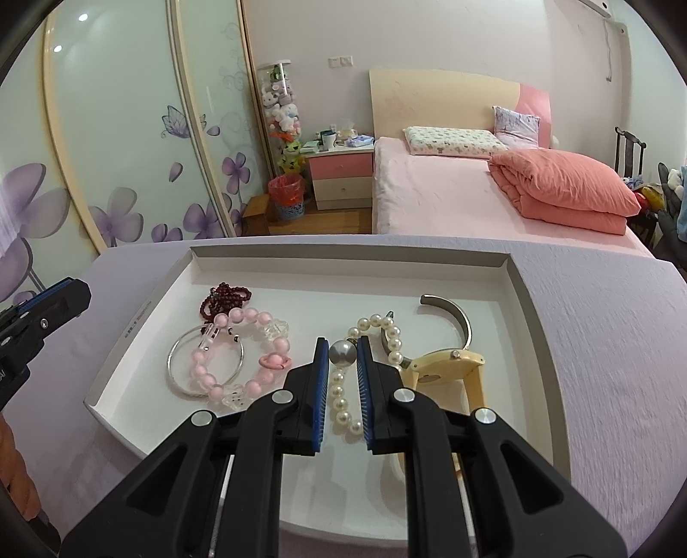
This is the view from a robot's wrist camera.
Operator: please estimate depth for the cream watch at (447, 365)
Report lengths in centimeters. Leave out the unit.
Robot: 13.3
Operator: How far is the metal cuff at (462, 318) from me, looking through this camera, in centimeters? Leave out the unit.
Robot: 18.8
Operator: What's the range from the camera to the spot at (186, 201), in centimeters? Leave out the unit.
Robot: 114.6
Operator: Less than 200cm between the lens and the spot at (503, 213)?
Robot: Yep
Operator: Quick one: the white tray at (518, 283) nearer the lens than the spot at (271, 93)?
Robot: Yep
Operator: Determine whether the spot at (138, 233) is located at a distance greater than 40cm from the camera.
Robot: Yep
